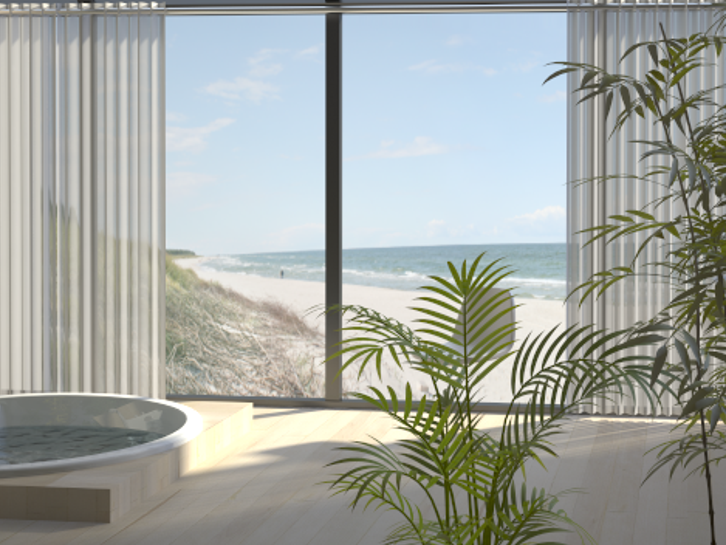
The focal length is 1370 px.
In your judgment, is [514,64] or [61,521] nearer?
[61,521]

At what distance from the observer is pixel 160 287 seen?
24.1 ft

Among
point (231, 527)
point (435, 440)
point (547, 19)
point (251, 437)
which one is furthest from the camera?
point (547, 19)

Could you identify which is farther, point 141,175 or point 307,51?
point 307,51

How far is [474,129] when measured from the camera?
1719 centimetres

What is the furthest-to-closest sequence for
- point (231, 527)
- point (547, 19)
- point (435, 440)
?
point (547, 19)
point (231, 527)
point (435, 440)

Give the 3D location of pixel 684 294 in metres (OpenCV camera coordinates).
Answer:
(0.69, 0.05, 2.88)

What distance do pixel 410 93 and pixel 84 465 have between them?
40.0 ft

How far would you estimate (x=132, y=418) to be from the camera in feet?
22.2

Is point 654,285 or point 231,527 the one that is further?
point 654,285

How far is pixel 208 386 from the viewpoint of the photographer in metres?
17.3

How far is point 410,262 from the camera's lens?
57.2 ft

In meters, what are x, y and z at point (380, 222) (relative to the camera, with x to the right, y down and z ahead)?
(0.22, -0.64, 17.39)

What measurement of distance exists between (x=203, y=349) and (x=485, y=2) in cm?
1094

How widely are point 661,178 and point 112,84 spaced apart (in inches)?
114

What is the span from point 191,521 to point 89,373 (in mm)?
2431

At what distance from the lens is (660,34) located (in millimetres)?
6580

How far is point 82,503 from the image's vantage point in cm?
522

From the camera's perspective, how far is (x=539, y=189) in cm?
1714

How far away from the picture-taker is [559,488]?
553cm

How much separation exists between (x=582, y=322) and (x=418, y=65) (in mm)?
10742

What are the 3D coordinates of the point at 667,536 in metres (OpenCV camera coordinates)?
(1.08, 0.93, 4.84)

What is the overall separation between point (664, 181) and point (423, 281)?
10801 millimetres
